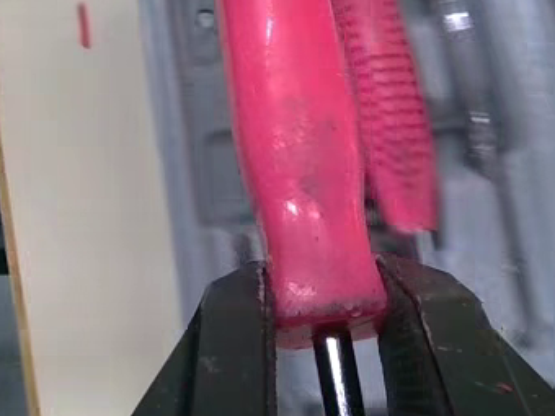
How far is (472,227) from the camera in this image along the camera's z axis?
0.199m

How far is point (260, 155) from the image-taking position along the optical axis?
0.323ft

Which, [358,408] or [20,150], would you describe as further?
[20,150]

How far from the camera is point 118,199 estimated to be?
0.200 meters

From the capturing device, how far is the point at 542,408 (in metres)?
0.064

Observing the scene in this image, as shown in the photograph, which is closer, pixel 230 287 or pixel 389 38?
pixel 230 287

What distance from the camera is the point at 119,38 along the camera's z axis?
0.211 m

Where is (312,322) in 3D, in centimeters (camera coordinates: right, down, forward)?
(0.4, 1.6, 8.7)

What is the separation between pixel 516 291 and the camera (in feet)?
0.643

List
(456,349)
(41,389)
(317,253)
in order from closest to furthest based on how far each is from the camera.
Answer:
1. (456,349)
2. (317,253)
3. (41,389)

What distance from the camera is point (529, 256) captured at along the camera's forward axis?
19.8 centimetres

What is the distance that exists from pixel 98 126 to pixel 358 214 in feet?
0.434

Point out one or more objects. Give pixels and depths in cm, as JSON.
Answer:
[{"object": "pink screwdriver", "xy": [291, 79], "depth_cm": 10.1}]

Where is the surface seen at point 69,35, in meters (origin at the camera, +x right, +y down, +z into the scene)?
(-0.069, -0.057, 0.210)

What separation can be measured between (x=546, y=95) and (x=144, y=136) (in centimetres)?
12.8

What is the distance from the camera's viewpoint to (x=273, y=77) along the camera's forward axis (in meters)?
0.101

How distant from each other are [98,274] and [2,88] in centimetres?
6.9

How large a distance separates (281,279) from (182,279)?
0.101 m
